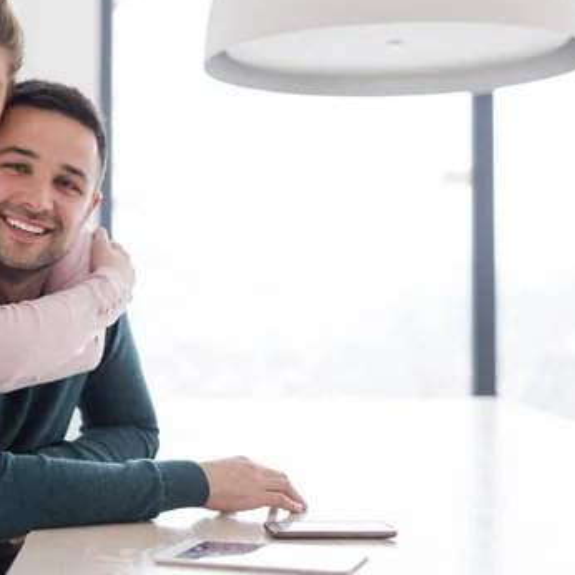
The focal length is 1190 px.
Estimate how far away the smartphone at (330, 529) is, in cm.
142.5
